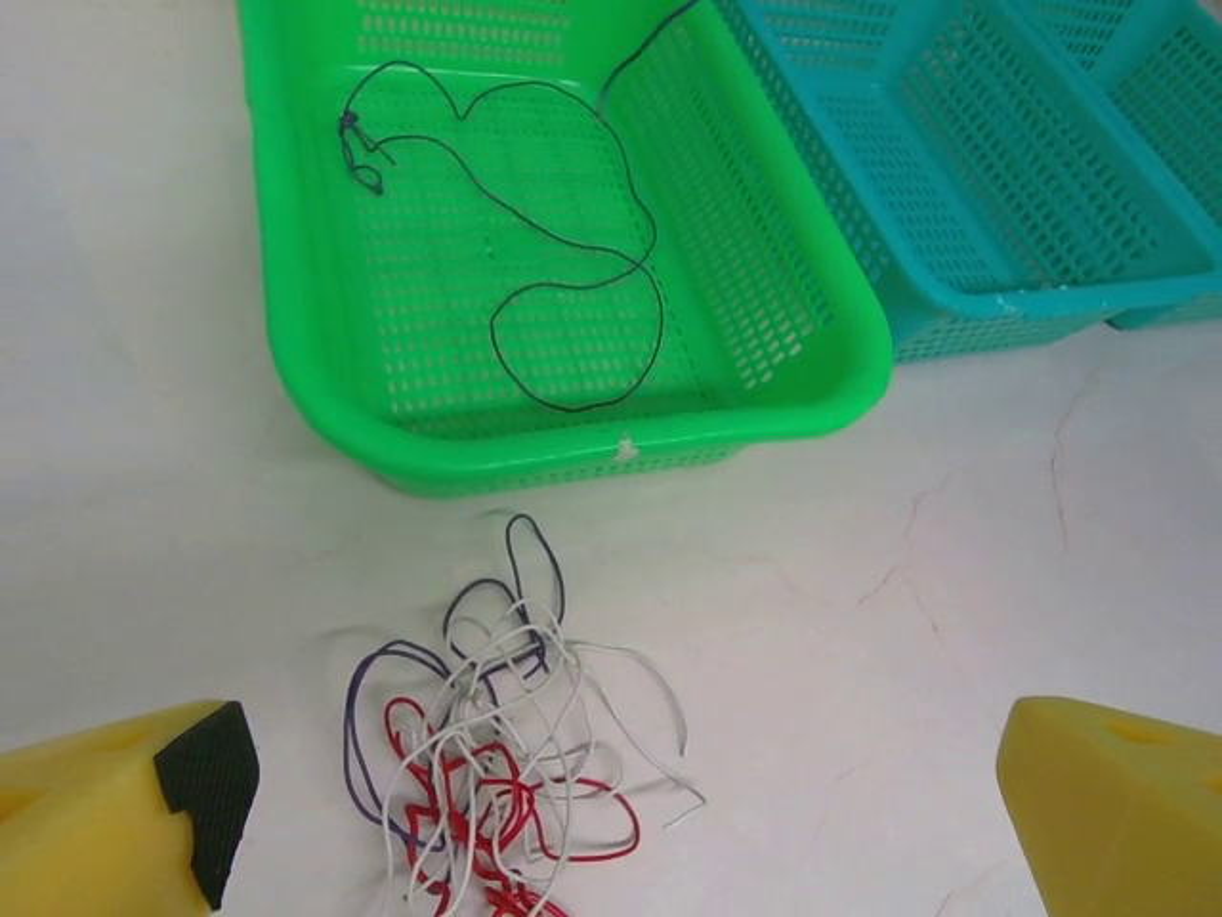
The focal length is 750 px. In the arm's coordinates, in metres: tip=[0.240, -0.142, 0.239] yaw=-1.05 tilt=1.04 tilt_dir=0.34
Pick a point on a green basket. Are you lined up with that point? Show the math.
Green basket: pixel (575, 457)
Going straight down, the gripper lands at: (446, 867)
Error right in the image ≈ 0.022 m
Error up in the image ≈ 0.122 m
Image right, in the arm's axes = (cos(yaw), sin(yaw)) = (cos(-1.05), sin(-1.05)) = (0.498, -0.867)
Image up, in the arm's axes = (-sin(yaw), cos(yaw)) = (0.867, 0.498)
Move = error right × image right + error up × image up = 0.022 × (0.498, -0.867) + 0.122 × (0.867, 0.498) = (0.117, 0.042) m
New position = tip + move = (0.240, -0.142) + (0.117, 0.042) = (0.357, -0.100) m
Distance to move = √(0.117² + 0.042²) = 0.124 m
Lined up (within 0.02 m)? 0.124 ≥ 0.02, so no
